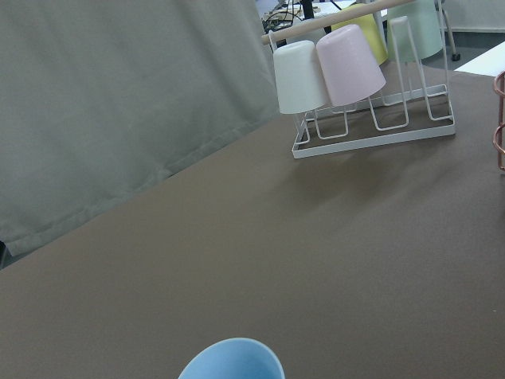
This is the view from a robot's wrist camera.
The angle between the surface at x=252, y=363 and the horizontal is 60 deg.
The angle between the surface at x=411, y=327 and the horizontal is 0 deg.
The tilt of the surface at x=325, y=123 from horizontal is 4 deg.
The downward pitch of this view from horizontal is 31 deg.
